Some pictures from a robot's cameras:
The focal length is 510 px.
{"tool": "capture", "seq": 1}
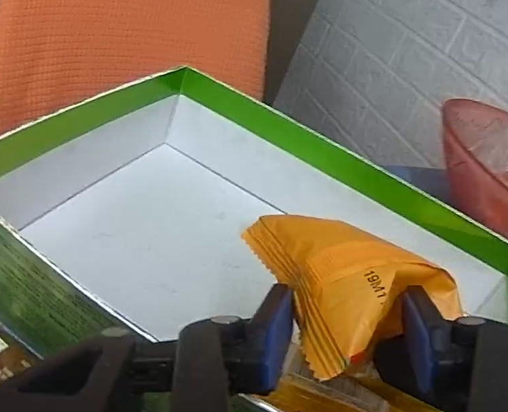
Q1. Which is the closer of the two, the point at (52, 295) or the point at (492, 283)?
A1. the point at (52, 295)

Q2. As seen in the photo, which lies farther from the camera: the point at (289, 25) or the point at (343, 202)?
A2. the point at (289, 25)

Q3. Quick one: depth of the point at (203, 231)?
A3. 32.5 centimetres

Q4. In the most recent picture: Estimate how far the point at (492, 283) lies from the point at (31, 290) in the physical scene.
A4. 28.2 centimetres

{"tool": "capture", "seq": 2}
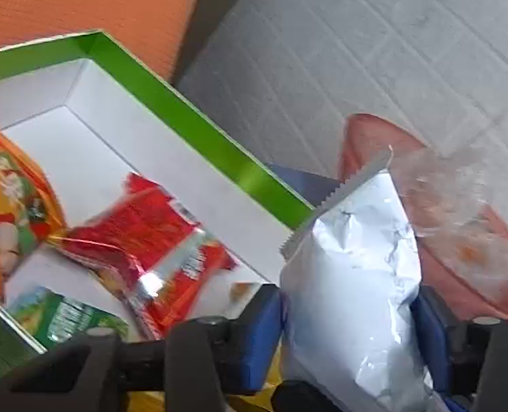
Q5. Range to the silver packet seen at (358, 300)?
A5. 12.2 centimetres

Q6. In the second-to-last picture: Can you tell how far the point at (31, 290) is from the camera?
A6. 18.9 centimetres

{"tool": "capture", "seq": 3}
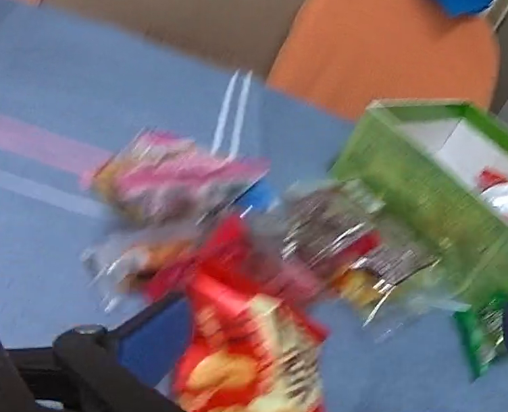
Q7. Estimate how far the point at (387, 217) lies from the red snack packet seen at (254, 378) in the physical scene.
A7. 18.3 centimetres

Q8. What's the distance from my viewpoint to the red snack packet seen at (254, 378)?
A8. 17.3 centimetres

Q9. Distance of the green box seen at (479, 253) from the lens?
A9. 30.5 centimetres

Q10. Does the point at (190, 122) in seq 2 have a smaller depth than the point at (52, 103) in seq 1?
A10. yes

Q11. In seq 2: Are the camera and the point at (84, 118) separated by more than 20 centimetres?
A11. yes

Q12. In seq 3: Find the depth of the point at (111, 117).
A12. 32.8 centimetres

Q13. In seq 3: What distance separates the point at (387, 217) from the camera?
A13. 32.3 centimetres

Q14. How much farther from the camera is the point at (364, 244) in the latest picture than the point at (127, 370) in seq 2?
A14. 12.3 centimetres

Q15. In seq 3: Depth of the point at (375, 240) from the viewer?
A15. 21.8 centimetres

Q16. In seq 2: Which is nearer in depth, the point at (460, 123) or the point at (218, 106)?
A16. the point at (460, 123)

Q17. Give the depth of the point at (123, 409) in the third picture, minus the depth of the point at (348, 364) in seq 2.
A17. -4.5 centimetres

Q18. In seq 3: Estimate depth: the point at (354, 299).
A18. 27.5 centimetres

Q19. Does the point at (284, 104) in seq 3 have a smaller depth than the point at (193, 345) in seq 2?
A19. no

